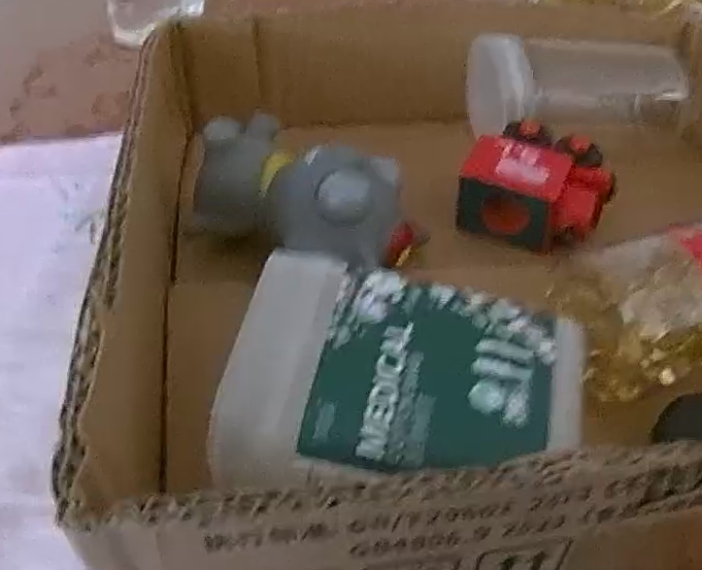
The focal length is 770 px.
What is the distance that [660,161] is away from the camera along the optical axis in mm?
334

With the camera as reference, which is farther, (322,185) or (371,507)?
(322,185)

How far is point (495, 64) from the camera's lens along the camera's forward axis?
0.978 feet

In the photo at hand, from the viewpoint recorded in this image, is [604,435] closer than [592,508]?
No

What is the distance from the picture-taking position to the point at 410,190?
0.304m

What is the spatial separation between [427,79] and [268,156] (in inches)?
4.64

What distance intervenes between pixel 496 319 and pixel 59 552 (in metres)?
0.133

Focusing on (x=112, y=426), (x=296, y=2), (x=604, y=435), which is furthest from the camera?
(x=296, y=2)

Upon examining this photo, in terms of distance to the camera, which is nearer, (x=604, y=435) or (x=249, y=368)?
(x=249, y=368)

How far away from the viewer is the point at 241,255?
10.42 inches

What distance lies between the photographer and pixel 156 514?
0.391 ft

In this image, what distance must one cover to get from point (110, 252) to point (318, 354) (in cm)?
5.7

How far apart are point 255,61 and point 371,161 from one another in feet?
0.339

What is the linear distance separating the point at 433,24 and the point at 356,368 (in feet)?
0.662

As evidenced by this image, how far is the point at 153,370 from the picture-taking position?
20.7 centimetres

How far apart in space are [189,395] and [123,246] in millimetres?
54

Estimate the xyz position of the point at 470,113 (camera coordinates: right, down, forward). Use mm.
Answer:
(52, -77, 332)

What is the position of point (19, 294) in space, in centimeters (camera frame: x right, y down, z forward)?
(-12.5, 0.0, 27.3)

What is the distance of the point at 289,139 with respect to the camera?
0.336 meters

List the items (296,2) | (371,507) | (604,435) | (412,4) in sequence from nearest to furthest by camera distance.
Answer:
(371,507) → (604,435) → (412,4) → (296,2)

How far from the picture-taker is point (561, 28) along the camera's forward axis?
32.3 centimetres

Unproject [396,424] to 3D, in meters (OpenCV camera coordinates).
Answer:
(0.010, 0.030, 0.162)

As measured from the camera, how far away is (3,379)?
24.1 cm
